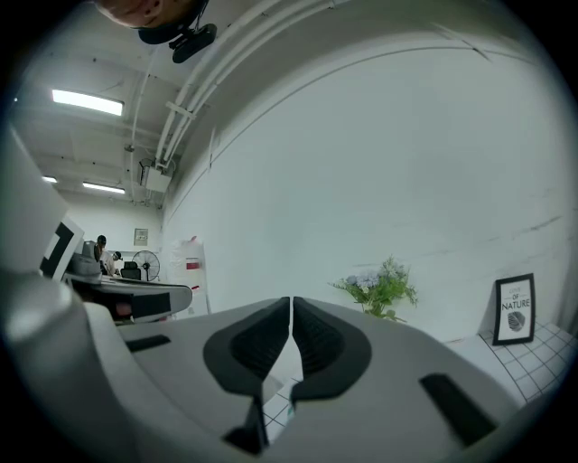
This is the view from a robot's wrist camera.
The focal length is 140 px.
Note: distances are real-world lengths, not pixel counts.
> dist the spot at pixel (396, 232) to the spot at pixel (200, 263)?
148.3cm.
> distance from camera to the spot at pixel (335, 292)?
47.6cm.
> Is the spot at pixel (396, 251) nearer the camera than the spot at pixel (200, 263), or is it the reverse?
The spot at pixel (396, 251).
> Which is more close to camera, the spot at pixel (211, 162) or the spot at pixel (345, 211)?
The spot at pixel (345, 211).
> Estimate the camera's range to the spot at pixel (172, 203).
262.5cm.
> Would the spot at pixel (396, 232) be more than 20cm from the camera in this shot? True or false?
True.
